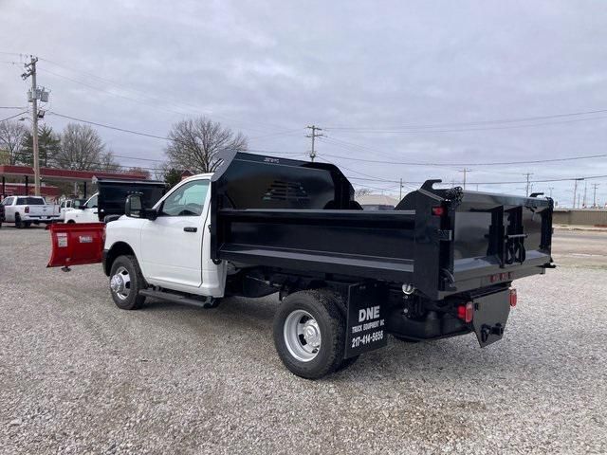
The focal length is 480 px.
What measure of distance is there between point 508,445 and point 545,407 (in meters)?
0.90

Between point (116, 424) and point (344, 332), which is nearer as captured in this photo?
point (116, 424)

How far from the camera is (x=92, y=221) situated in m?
18.4

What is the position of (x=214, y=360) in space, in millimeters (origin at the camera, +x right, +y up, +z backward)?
(-924, -1388, -5043)

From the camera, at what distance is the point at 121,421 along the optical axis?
363cm

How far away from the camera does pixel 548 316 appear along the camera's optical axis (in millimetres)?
7469

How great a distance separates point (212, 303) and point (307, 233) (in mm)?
1869

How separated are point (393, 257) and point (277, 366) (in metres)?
1.81

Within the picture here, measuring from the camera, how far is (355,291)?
168 inches

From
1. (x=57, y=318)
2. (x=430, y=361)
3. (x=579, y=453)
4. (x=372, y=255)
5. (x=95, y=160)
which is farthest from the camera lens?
(x=95, y=160)

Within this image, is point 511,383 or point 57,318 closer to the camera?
point 511,383

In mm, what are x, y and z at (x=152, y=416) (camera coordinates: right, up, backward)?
(-1165, -1457, -3729)

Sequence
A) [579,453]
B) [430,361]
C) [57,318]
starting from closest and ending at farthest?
[579,453]
[430,361]
[57,318]

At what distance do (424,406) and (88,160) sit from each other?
7116cm

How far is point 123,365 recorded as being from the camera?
4.82 metres

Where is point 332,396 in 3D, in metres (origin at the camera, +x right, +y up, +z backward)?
(0.25, -1.46, -4.18)

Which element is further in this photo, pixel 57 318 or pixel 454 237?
pixel 57 318

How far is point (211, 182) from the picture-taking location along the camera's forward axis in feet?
17.8

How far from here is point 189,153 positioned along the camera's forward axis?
53.0 metres

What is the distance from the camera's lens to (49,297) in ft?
26.6

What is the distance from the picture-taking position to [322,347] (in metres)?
4.32

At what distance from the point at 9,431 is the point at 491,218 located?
4.10 metres

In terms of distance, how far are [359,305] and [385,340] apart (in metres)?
0.57
